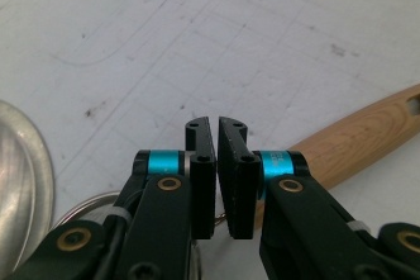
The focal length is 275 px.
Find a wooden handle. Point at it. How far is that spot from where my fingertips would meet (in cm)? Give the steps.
Where the fingertips would meet: pixel (212, 143), depth ≈ 11.2 cm
Wooden handle: pixel (362, 138), depth ≈ 12.0 cm
Forward = object depth - fingertip depth = 12.0 - 11.2 = 0.8 cm
Right of the fingertips ≈ 6.7 cm
Down from the fingertips ≈ -0.2 cm
Distance = √(forward² + right² + down²) = √(0.8² + 6.7² + (-0.2)²) = 6.8 cm
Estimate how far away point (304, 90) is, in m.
0.15
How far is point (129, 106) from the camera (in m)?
0.15
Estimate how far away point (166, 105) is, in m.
0.15
